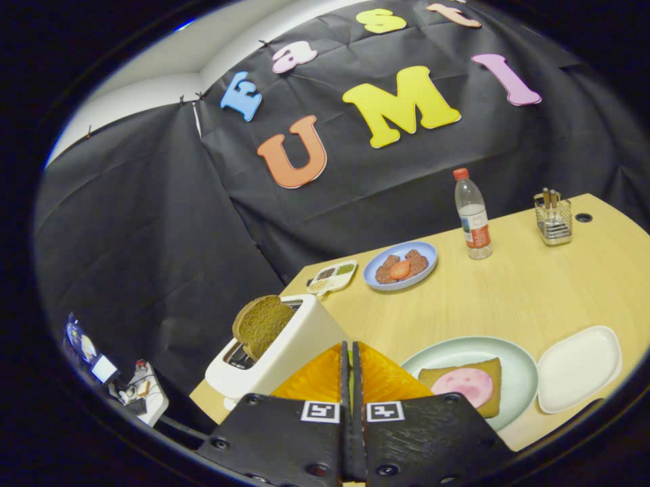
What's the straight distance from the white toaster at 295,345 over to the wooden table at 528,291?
40.2 centimetres

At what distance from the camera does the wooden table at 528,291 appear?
25.3 centimetres

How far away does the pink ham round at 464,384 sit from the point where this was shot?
16.7 centimetres

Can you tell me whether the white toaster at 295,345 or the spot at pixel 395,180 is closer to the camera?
The white toaster at 295,345

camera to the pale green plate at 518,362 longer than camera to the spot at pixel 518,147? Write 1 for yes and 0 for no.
0

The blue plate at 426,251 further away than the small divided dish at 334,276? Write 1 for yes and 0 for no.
0

